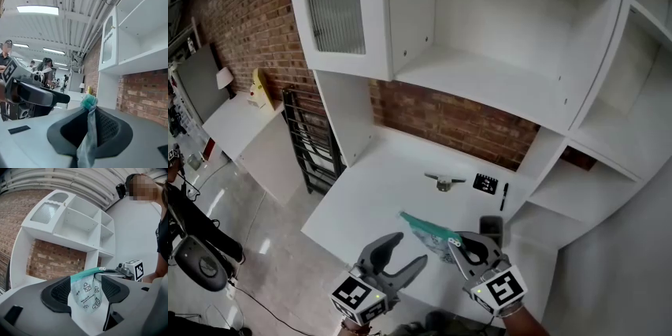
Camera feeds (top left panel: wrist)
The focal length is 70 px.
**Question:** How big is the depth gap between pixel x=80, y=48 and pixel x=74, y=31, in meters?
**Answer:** 0.52

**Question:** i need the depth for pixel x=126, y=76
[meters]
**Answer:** 0.66

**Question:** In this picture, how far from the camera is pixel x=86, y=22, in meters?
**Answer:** 1.43

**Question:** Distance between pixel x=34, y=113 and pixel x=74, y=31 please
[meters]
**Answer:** 2.84

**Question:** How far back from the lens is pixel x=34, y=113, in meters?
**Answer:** 0.17

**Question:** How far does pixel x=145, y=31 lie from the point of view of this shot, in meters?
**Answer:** 0.31

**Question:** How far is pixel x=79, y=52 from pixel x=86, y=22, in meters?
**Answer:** 1.83

